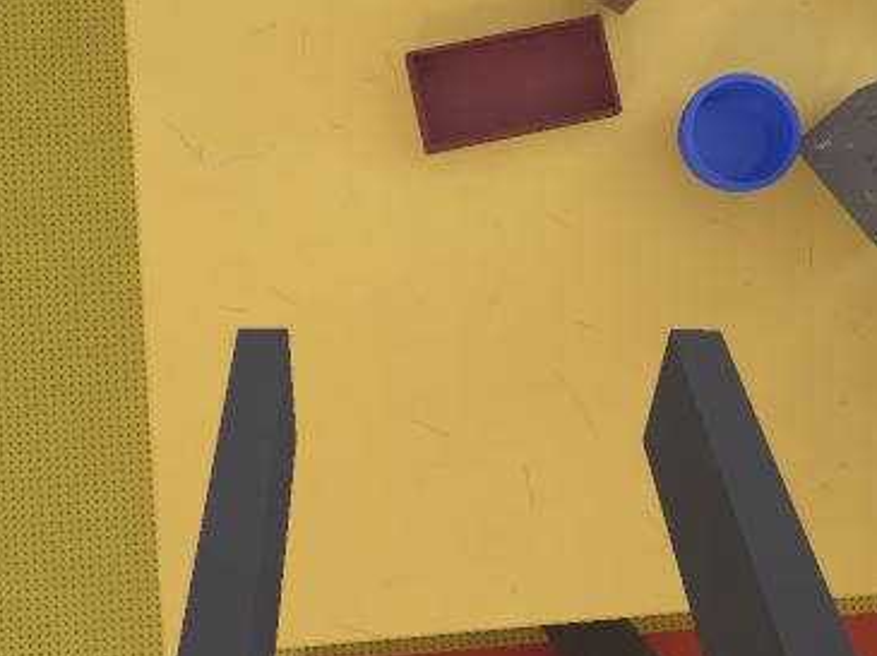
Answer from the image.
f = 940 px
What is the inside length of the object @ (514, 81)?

About 91 millimeters.

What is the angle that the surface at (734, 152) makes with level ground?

About 0°.

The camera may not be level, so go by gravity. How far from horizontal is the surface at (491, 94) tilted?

About 0°.

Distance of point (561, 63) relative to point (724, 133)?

About 87 millimeters.

